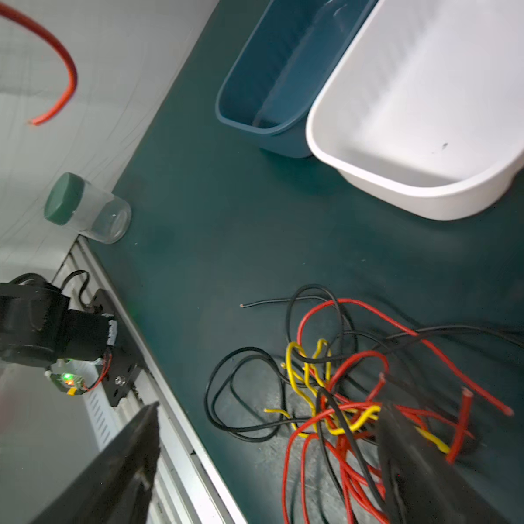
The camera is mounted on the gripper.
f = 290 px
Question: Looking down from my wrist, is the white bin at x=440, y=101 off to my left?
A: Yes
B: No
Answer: B

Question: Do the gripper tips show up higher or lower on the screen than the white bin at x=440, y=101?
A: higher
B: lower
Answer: B

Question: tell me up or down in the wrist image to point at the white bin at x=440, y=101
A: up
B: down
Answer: A

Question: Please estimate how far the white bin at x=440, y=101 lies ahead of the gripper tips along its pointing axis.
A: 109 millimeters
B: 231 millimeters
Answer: B

